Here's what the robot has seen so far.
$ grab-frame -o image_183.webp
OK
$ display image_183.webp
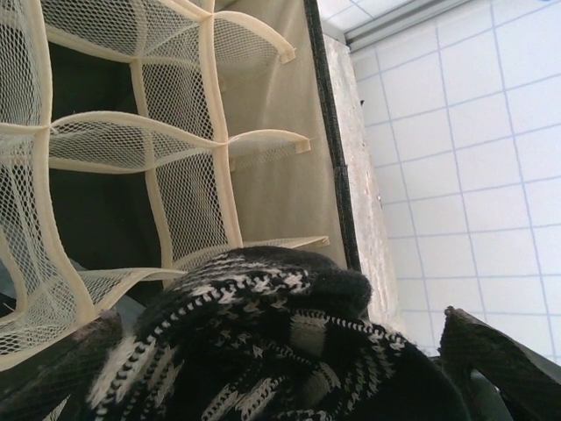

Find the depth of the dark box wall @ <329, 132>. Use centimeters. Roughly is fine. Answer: About 22 centimeters.
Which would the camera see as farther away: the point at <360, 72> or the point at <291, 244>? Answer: Looks like the point at <360, 72>.
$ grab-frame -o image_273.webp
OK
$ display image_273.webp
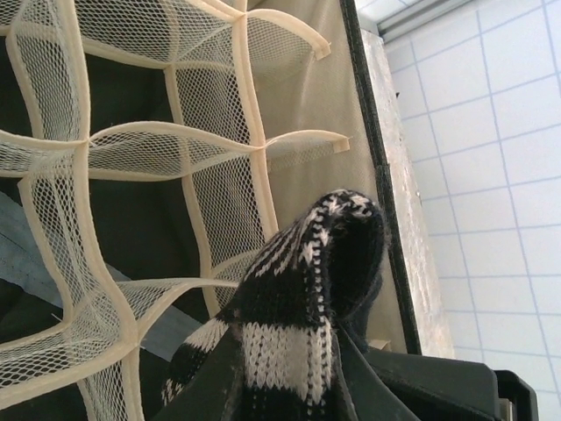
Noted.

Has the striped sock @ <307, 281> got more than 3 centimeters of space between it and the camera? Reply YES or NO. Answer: YES
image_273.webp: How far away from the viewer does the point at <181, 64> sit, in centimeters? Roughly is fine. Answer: Approximately 19 centimeters.
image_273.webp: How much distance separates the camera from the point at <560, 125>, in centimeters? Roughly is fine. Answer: About 48 centimeters.
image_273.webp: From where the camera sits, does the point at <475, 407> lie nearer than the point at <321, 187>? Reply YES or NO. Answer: YES
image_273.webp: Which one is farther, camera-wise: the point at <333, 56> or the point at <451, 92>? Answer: The point at <451, 92> is deeper.
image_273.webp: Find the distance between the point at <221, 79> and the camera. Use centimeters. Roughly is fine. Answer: 17 centimeters or so.
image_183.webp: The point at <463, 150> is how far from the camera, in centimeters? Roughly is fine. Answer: The camera is 56 centimeters from the point at <463, 150>.
